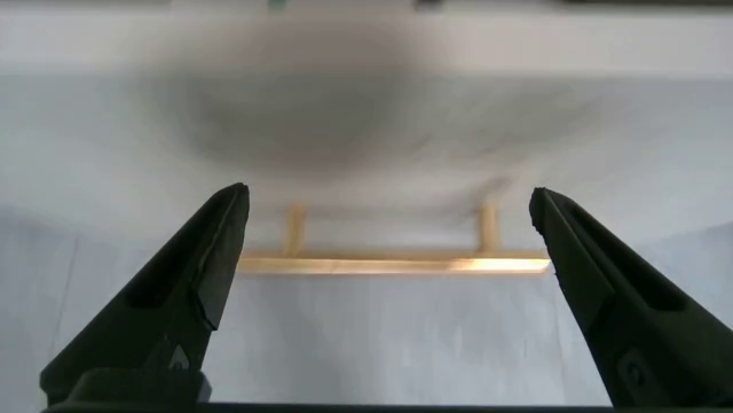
The z-distance from the camera to the spot at 691,270 is five hundred eighty-nine millimetres.
The image puts the spot at 535,375 at a depth of five hundred sixty-seven millimetres.
The direct distance between the spot at 691,270 and the spot at 535,375 works out to three hundred six millimetres.
